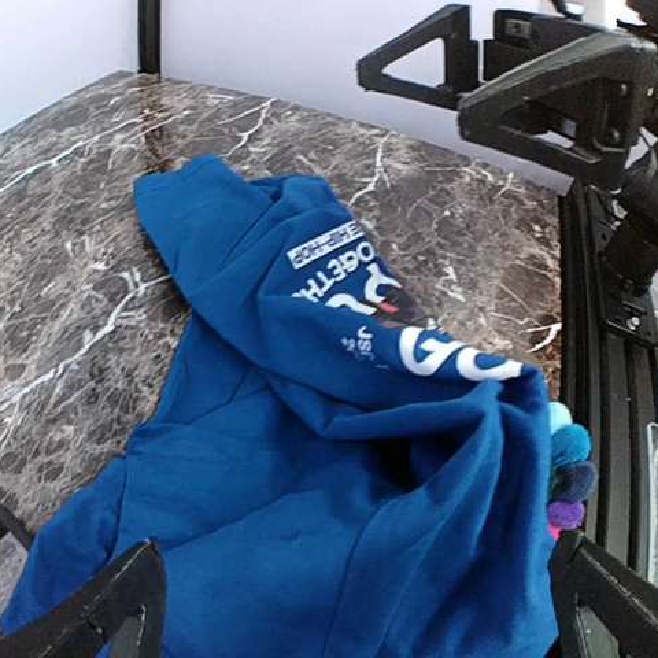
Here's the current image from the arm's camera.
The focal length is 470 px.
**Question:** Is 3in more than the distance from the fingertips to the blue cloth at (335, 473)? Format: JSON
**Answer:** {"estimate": false}

